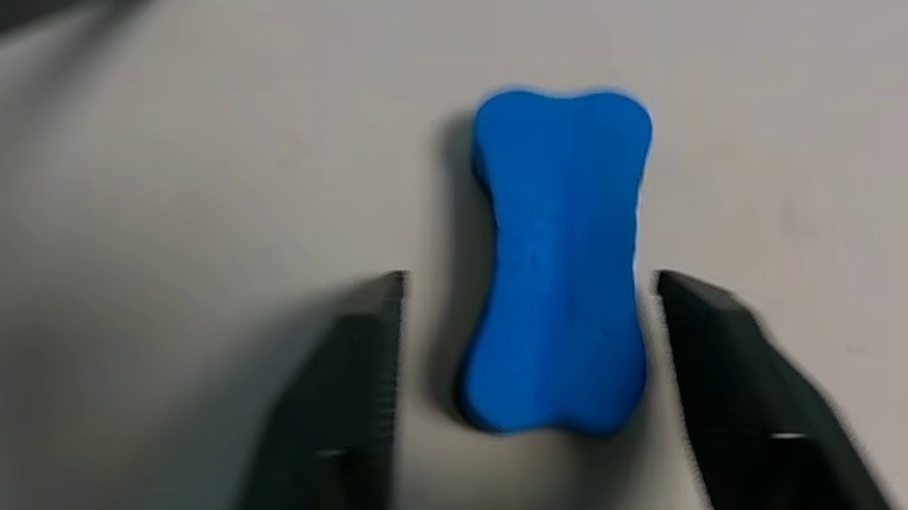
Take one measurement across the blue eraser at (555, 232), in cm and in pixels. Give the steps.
True size ≈ 7.2 cm
Edge pixels: (551, 427), (558, 95)
Size in the image = √((558 − 551)² + (427 − 95)²) = 332 px
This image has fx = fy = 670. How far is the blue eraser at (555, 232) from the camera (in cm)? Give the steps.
Depth = focal length × true size ÷ size in the image = 670 × 7.2 ÷ 332 = 14.5 cm
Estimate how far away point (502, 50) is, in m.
0.16
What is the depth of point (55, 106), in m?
0.15
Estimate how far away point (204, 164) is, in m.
0.15
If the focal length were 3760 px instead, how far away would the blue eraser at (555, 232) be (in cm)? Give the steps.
Depth = focal length × true size ÷ size in the image = 3760 × 7.2 ÷ 332 = 81.5 cm
